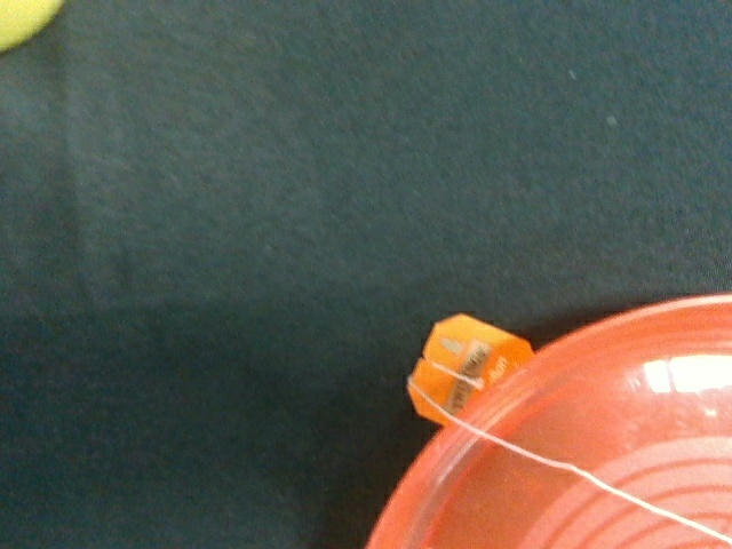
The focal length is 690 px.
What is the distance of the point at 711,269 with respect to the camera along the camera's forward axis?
17.9cm

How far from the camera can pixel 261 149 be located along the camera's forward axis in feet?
0.592

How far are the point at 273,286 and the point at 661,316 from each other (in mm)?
94

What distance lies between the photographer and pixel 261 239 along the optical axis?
18.1cm

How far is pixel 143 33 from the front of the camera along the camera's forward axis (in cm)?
18.1

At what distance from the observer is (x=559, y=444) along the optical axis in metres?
0.177

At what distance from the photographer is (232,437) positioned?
0.593ft

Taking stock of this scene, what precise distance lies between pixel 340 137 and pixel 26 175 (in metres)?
0.082

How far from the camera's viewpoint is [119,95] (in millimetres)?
181

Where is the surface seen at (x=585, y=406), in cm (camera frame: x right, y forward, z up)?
(5.5, 17.7, -3.3)

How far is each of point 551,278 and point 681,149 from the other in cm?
4.6

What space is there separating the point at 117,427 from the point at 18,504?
0.032 m

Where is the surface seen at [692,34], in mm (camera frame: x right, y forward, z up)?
(83, 178, 61)

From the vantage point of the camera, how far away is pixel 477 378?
17.8cm

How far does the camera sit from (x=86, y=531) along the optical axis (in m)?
0.181

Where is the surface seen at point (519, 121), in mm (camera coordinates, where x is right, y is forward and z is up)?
(39, 179, 40)

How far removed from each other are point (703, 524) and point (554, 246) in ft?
0.259
